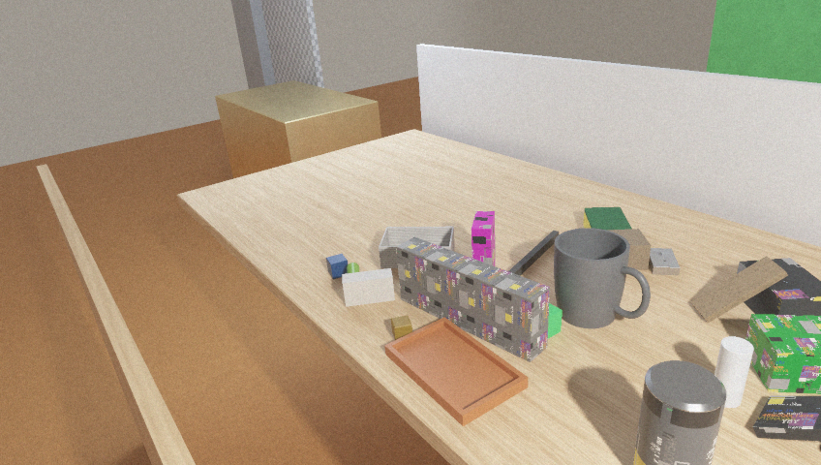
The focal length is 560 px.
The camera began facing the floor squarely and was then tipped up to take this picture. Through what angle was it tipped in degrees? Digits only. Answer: 64
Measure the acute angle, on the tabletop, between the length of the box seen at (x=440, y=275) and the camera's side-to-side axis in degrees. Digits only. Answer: 45
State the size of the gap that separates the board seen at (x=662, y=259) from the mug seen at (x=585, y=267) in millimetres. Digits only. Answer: 116
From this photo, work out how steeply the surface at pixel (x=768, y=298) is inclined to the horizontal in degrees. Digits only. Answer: 90
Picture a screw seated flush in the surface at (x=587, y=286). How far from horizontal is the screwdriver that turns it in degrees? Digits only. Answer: 2
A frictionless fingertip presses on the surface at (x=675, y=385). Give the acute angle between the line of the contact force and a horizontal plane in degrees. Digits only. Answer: 90
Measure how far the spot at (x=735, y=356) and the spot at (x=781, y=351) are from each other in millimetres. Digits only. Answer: 72
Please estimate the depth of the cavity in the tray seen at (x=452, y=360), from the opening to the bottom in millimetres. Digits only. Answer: 9
